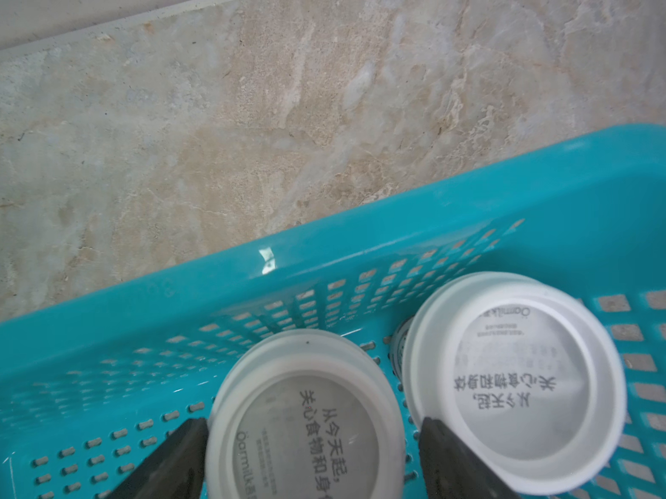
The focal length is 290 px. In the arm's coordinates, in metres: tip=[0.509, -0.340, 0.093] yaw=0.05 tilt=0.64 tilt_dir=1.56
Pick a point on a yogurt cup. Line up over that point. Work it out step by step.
Yogurt cup: pixel (307, 441)
Spot straight below the gripper: (316, 426)
Error right in the picture ≈ -0.003 m
Error up in the picture ≈ 0.000 m
Picture right, in the arm's axes = (cos(yaw), sin(yaw)) = (cos(0.05), sin(0.05)) = (0.999, 0.050)
Picture up, in the arm's axes = (-sin(yaw), cos(yaw)) = (-0.050, 0.999)
Move = error right * picture right + error up * picture up = -0.003 * (0.999, 0.050) + 0.000 * (-0.050, 0.999) = (-0.003, 0.000) m
Target = tip + move = (0.509, -0.340) + (-0.003, 0.000) = (0.506, -0.340) m
Distance to move = sqrt((-0.003)^2 + 0.000^2) = 0.003 m
Lined up before moving (within 0.02 m)? 0.003 < 0.02, so yes
